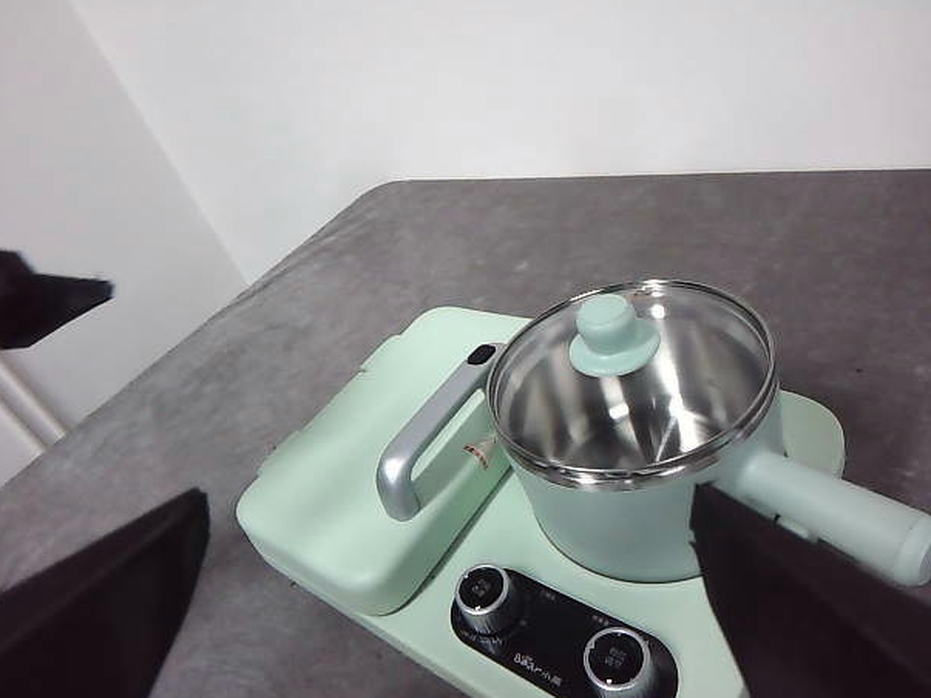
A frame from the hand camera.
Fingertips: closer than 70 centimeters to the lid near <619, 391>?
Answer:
yep
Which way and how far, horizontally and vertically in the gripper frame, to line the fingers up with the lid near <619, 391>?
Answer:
right: 9.8 centimeters / down: 10.0 centimeters
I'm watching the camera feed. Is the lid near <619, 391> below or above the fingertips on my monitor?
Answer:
above
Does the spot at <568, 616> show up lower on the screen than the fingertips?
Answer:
yep
